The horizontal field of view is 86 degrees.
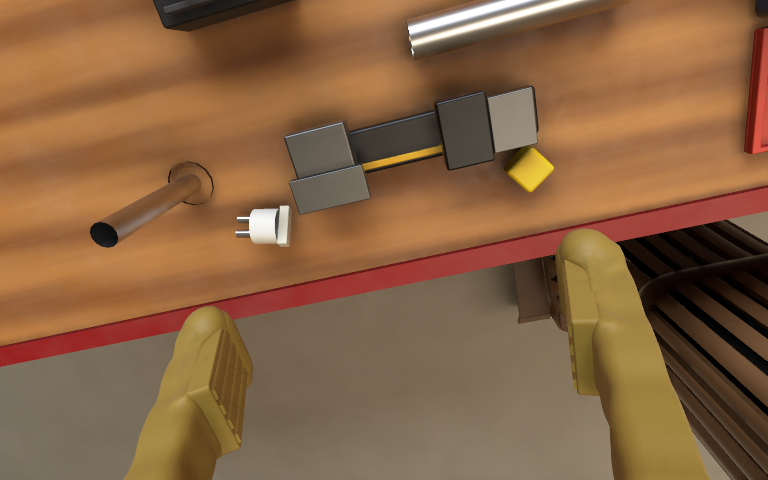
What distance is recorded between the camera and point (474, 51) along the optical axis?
293mm

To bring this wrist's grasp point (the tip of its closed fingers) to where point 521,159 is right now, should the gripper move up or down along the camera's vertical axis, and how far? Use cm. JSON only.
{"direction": "up", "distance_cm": 8.0}

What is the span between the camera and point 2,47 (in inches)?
11.86

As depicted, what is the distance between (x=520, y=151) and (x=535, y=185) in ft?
0.09

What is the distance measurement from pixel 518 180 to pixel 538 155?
0.073 ft

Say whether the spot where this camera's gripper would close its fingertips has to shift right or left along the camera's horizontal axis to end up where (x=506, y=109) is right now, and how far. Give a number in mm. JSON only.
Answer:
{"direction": "right", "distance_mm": 79}

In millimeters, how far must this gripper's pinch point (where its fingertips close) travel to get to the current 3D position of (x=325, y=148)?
188

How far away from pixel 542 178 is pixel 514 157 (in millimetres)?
26

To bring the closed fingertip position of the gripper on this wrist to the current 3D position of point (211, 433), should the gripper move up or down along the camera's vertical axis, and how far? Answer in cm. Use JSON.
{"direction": "down", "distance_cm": 2.7}

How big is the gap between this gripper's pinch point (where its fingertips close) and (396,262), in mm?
226

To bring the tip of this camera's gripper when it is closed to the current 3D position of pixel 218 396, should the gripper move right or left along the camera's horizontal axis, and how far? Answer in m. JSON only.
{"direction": "left", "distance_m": 0.044}

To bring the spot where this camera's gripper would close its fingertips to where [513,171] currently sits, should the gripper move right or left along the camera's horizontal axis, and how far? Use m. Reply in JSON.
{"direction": "right", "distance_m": 0.093}

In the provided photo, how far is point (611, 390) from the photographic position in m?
0.08

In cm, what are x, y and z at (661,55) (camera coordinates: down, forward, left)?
(-12.9, 29.1, -19.4)

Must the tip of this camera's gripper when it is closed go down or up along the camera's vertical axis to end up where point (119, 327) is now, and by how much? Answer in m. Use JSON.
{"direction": "down", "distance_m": 0.061}

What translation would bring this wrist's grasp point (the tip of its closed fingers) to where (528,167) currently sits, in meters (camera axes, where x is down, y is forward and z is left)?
(-0.075, 0.172, -0.104)

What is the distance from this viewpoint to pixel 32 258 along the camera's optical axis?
369mm

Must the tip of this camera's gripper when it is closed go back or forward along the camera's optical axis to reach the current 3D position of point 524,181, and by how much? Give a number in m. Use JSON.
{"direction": "forward", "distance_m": 0.177}

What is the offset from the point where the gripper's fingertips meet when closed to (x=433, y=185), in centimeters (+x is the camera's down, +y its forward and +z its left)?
(-6.5, 19.8, -3.7)

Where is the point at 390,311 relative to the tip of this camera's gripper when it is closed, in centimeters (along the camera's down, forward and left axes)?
(21.0, 120.9, -1.8)
